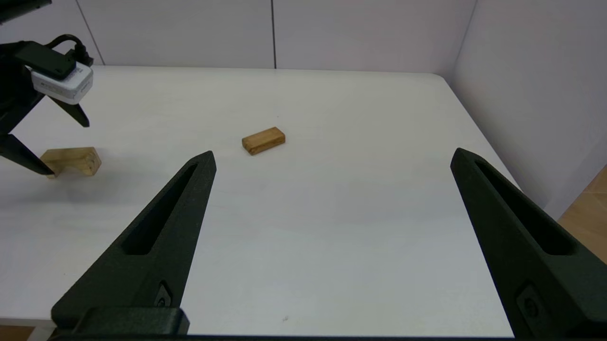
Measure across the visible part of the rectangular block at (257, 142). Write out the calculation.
Actual size ≈ 6.8 cm
Endpoints: (244, 148), (283, 133)
Size in pixels = √((283 - 244)² + (148 - 133)²) = 42 px
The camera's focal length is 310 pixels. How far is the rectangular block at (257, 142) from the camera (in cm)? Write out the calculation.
Distance = focal length · actual size / size in pixels = 310 · 6.8 / 42 = 50.2 cm
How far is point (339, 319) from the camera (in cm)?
30.6
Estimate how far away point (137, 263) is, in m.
0.07
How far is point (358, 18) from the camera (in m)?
0.62
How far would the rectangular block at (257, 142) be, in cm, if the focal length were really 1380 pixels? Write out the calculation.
Distance = focal length · actual size / size in pixels = 1380 · 6.8 / 42 = 223.4 cm
